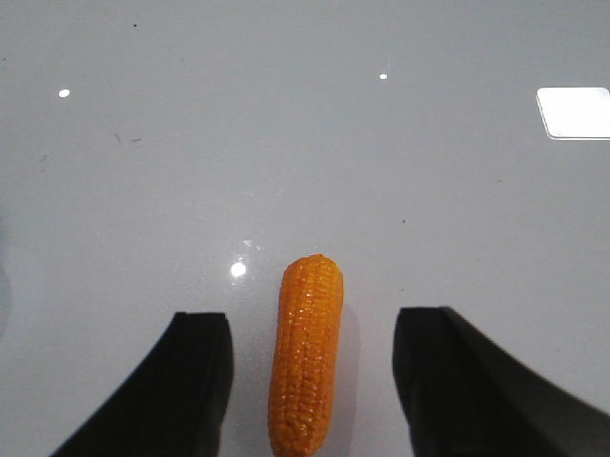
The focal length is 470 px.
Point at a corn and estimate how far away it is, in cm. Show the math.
Pixel: (301, 392)
Endpoints: (274, 353), (335, 359)
Size in the image = sqrt((335 - 274)^2 + (359 - 353)^2) = 61 px
True size ≈ 3.8 cm
Depth = focal length * true size / size in the image = 470 * 3.8 / 61 = 29.3 cm
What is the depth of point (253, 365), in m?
0.332
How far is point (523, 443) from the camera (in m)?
0.068
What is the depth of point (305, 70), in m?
0.530
